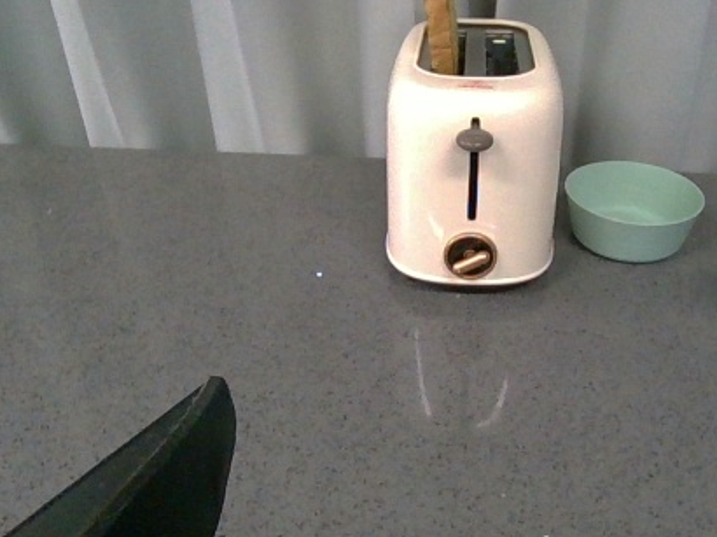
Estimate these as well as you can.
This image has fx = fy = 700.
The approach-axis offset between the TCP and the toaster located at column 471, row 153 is 0.370 m.
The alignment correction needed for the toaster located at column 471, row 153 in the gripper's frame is 0.010 m right and 0.105 m down.
